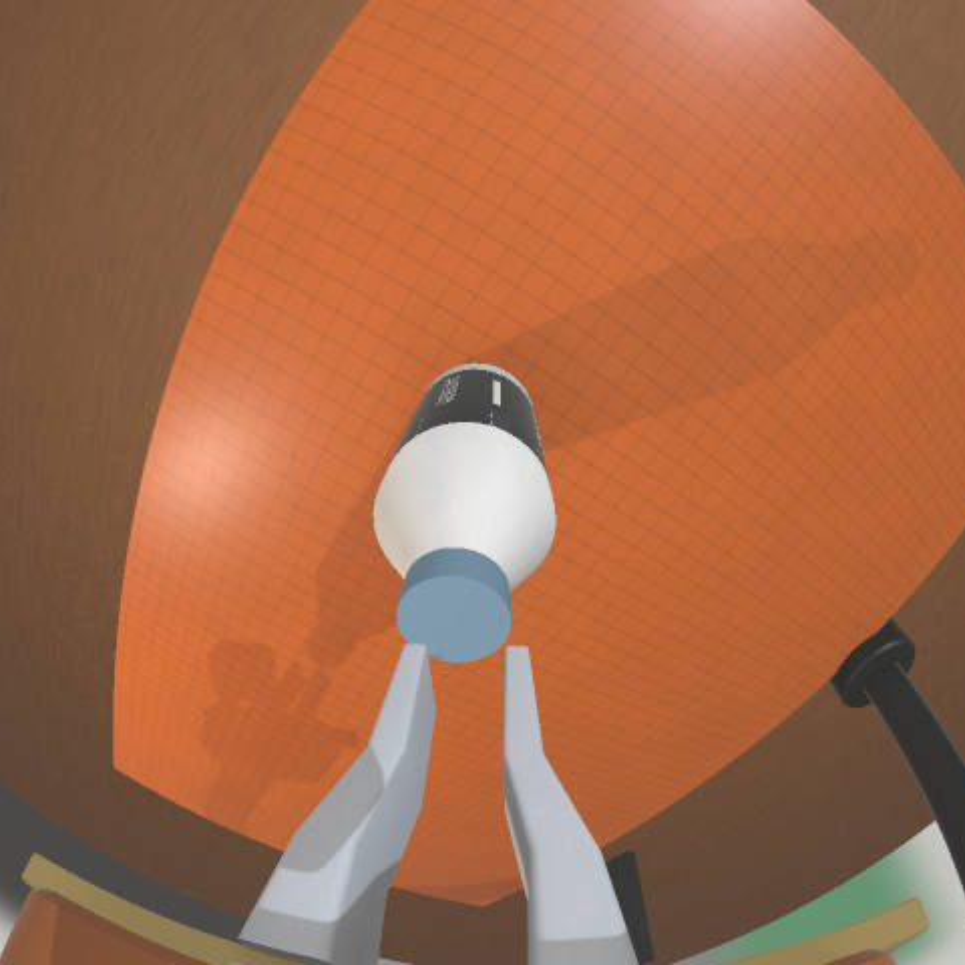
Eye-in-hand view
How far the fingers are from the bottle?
That's about 58 mm.
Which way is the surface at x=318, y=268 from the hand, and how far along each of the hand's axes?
It needs 95 mm left, 80 mm up and 193 mm forward.
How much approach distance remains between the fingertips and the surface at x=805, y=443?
Something like 204 mm.
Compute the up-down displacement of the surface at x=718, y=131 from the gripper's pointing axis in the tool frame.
Approximately 159 mm up.
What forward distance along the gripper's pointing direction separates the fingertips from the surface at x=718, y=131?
About 199 mm along the axis.
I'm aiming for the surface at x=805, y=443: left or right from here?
Right!
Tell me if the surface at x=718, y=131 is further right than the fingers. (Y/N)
Y
